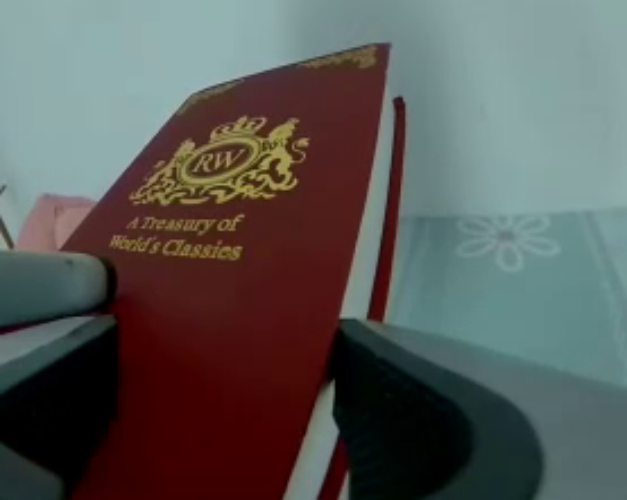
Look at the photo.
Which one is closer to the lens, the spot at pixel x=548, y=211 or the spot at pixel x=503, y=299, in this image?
That's the spot at pixel x=503, y=299.
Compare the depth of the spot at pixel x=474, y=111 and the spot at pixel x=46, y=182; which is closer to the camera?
The spot at pixel x=474, y=111 is closer.
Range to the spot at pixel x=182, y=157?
14.1 centimeters, roughly.
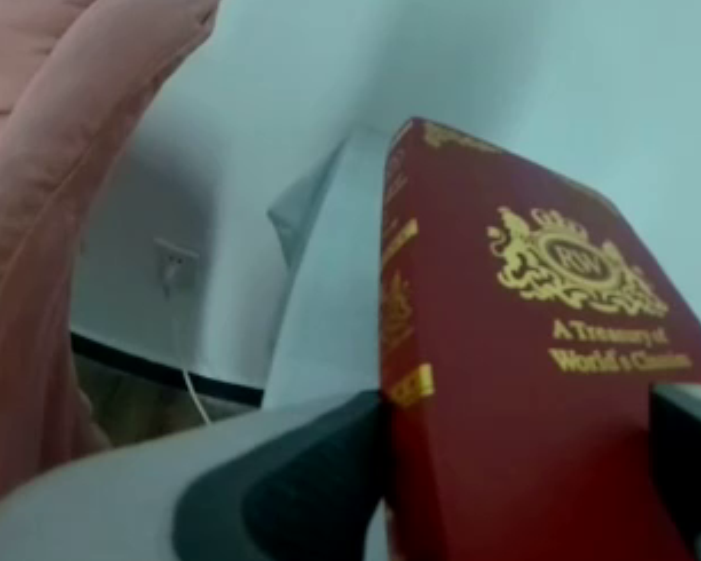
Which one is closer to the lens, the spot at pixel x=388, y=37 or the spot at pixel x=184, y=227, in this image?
That's the spot at pixel x=388, y=37.
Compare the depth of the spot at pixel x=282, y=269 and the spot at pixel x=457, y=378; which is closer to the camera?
The spot at pixel x=457, y=378 is closer.
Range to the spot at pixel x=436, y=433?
8.1 centimeters, roughly.
